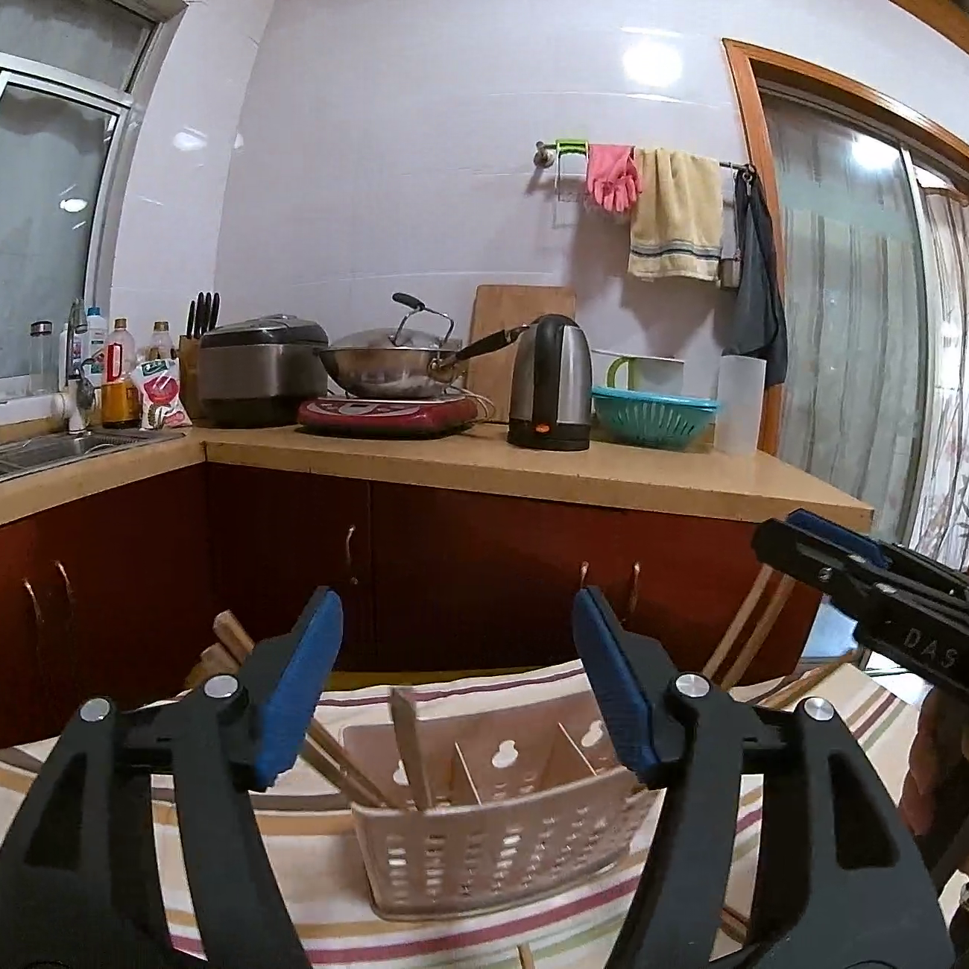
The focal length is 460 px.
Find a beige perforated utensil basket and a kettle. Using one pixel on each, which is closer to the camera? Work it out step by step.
Beige perforated utensil basket: at (502, 841), depth: about 17.2 cm
Kettle: at (551, 384), depth: about 72.5 cm
Depths: 17.2 < 72.5
Answer: beige perforated utensil basket
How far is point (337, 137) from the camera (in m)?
1.12
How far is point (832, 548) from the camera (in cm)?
12.9
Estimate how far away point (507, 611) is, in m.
0.66
